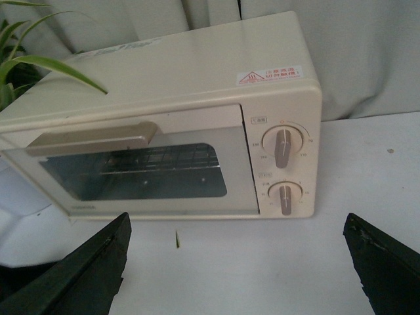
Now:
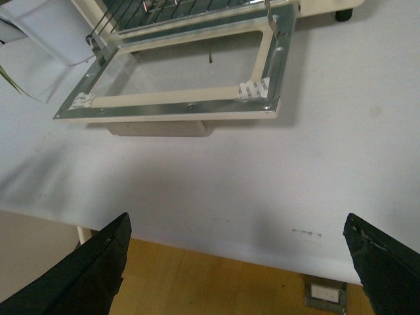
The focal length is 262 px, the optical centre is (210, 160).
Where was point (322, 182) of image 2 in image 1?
out of view
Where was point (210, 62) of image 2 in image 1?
[178, 247]
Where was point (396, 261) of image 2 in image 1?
on the gripper
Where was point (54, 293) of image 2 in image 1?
on the gripper
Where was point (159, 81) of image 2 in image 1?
hidden
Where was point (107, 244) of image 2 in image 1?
on the gripper
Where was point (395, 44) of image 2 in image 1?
[344, 253]
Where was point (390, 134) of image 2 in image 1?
out of view
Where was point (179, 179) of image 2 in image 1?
out of view
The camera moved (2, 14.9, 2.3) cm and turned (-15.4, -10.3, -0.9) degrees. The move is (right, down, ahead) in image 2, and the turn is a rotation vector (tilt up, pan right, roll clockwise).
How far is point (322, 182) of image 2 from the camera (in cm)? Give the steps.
Same point in image 1: out of view, so can't triangulate
Depth ~ 21.1 cm
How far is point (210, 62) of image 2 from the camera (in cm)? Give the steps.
Same point in image 1: (178, 247)
Lens distortion: small
Without the rotation = (178, 247) rotated by (15.4, 10.3, 0.9) degrees = (225, 173)
Disparity in y = 173 - 62 = 111 px
Pixels from centre = 173 - 160 = 13 px
Depth = (focal length * move down - pixels from centre * move ahead) / disparity = (262 * 14.9 - 13 * 2.3) / 111 = (3903.8 - 29.9) / 111 = 3873.9 / 111 = 34.9 cm
